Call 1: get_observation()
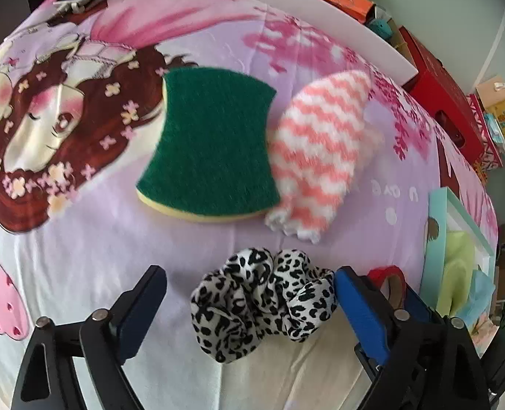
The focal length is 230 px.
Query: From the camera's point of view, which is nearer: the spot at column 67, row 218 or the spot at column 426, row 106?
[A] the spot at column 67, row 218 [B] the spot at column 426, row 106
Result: A
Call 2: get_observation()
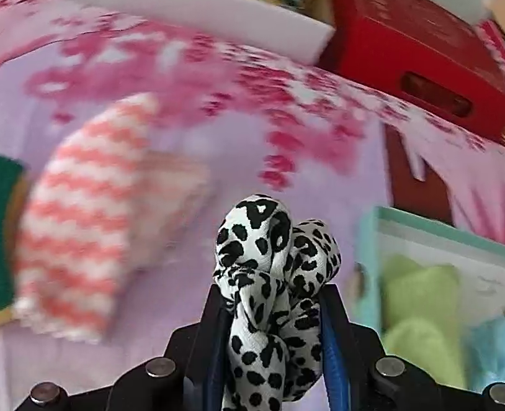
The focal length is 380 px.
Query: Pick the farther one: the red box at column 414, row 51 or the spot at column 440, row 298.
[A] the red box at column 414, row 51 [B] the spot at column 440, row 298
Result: A
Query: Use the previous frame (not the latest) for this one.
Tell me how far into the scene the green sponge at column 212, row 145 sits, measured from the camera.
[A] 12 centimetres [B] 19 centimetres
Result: A
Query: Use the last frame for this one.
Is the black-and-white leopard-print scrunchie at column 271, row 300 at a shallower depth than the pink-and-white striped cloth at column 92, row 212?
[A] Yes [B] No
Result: A
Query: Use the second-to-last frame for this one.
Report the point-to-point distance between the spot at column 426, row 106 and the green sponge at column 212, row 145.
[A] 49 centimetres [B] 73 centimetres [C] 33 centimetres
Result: A
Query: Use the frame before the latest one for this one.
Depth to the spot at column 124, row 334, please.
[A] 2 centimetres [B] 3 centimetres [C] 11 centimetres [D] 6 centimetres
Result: D
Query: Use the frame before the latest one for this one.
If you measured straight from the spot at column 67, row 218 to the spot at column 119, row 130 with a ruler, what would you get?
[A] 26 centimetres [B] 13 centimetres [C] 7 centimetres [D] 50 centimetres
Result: C
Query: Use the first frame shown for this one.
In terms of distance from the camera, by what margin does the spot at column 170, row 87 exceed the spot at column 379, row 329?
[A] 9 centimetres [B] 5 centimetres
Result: B
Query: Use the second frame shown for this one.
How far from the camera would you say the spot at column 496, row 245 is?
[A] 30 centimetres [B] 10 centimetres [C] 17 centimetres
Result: A
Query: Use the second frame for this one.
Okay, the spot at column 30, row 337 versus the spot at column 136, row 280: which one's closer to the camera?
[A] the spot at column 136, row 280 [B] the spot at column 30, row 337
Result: B
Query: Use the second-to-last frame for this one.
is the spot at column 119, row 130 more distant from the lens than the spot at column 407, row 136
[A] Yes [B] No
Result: B
